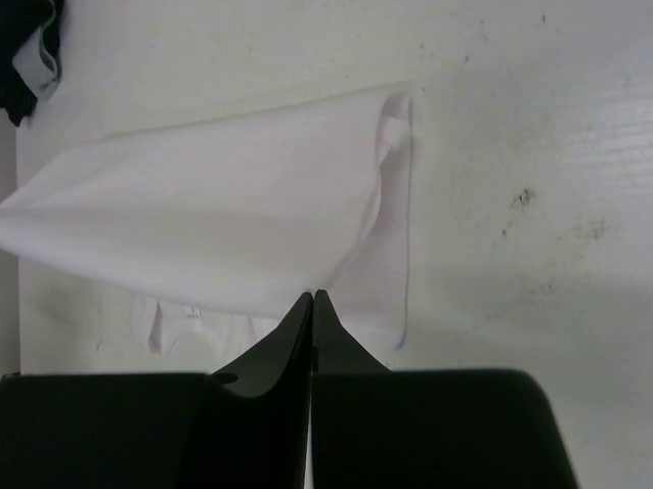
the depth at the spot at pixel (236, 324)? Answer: 30.5 cm
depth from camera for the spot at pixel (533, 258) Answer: 18.2 cm
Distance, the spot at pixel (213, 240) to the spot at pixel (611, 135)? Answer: 21.7 cm
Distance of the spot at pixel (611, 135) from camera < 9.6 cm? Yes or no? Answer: no
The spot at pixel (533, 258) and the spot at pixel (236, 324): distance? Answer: 21.1 cm
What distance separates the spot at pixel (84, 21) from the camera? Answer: 46.0 cm
